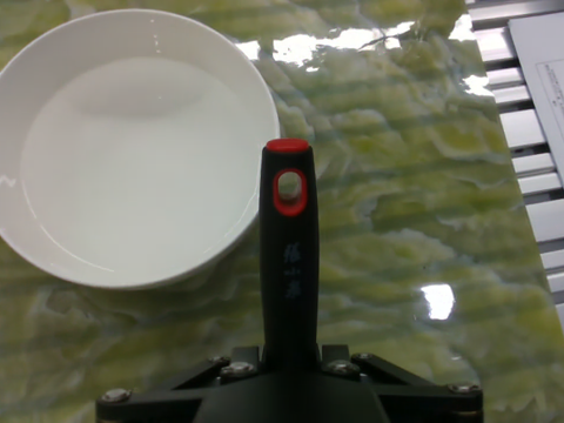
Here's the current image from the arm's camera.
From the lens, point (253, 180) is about 36.1 cm away.
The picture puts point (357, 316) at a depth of 38.9 cm.
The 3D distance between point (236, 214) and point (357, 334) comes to 12.5 cm.
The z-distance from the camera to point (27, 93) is 35.4 cm.
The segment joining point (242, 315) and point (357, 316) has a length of 8.4 cm.
